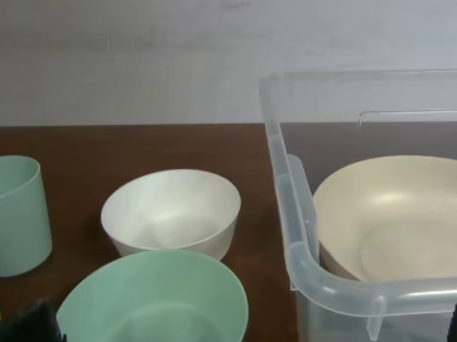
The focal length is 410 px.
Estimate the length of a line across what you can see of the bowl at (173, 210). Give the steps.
Actual size ≈ 11.4 cm
Edge pixels: (102, 211), (236, 214)
Size in the image = √((236 − 102)² + (214 − 211)²) = 134 px
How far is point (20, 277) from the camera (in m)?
0.347
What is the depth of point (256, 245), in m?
0.382
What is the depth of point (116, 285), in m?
0.292
